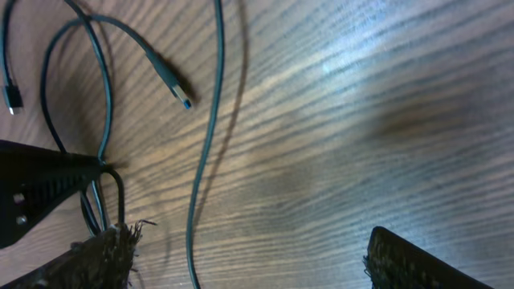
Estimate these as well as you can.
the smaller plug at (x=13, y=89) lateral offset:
253 mm to the left
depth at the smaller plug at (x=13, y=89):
269 mm
